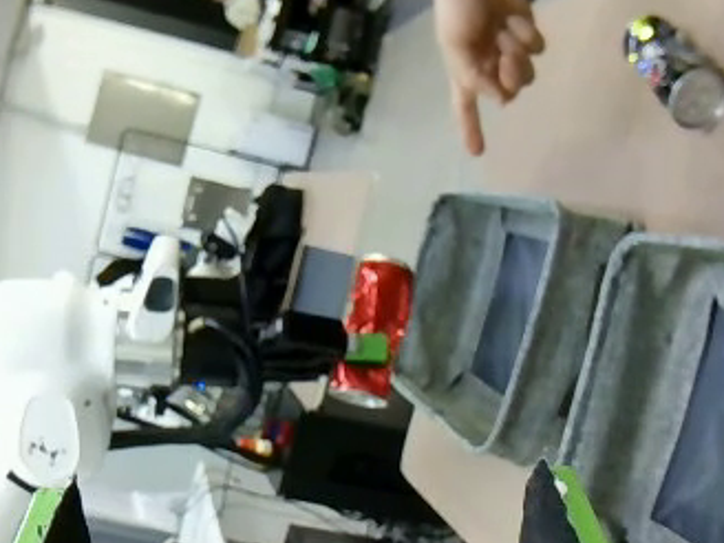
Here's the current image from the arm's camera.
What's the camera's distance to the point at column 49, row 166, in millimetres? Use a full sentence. The z-distance from the camera to the point at column 49, row 166 is 5166 millimetres.
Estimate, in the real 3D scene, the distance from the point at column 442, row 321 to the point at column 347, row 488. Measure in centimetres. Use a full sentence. From the point at column 442, row 321 to the point at column 347, row 488 it is 112 centimetres.
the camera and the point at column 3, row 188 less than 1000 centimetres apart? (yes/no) yes
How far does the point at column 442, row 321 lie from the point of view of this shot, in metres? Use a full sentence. From where the picture was taken, the point at column 442, row 321 is about 0.91 metres away.
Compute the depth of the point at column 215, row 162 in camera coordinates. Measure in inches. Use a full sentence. Along the camera's viewing axis, the point at column 215, row 162 is 212 inches out.
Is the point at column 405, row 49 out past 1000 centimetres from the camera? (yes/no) no
